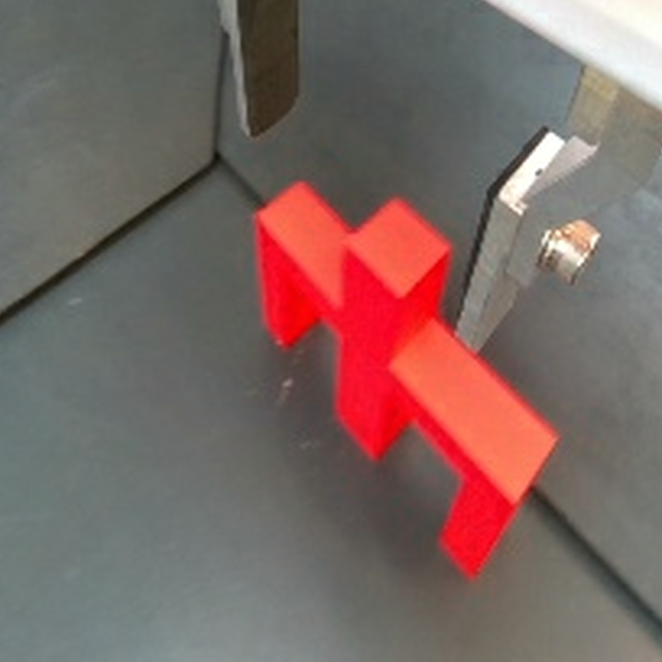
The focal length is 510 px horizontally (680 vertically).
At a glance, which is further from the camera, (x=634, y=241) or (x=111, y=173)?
(x=111, y=173)

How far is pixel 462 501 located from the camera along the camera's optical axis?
8.59 inches

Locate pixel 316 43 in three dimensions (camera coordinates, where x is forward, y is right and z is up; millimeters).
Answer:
(325, -10, 140)

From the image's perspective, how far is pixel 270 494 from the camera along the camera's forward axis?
259 millimetres

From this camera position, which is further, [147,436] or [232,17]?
[147,436]

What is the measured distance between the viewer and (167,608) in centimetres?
23.3

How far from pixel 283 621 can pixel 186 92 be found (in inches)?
10.51

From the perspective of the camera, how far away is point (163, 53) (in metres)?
0.341

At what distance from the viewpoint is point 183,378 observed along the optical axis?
0.289 m

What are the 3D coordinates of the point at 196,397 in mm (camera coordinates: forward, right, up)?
(284, -75, -28)

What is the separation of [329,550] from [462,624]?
0.215 ft

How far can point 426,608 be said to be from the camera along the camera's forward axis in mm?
236

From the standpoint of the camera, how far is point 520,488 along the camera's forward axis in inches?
7.55

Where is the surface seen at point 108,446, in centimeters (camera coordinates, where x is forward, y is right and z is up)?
(26.8, -11.7, -4.5)

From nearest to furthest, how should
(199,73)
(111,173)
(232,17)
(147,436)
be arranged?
(232,17), (147,436), (111,173), (199,73)

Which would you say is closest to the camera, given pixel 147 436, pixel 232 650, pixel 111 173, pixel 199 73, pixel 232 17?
pixel 232 17

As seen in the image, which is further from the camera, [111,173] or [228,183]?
[228,183]

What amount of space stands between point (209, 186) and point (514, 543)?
0.857ft

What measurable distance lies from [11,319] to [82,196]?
0.070 meters

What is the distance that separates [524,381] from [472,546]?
0.070 metres

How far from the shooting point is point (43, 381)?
0.934 ft

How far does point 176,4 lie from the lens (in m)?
0.343

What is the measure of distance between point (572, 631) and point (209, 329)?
0.222m
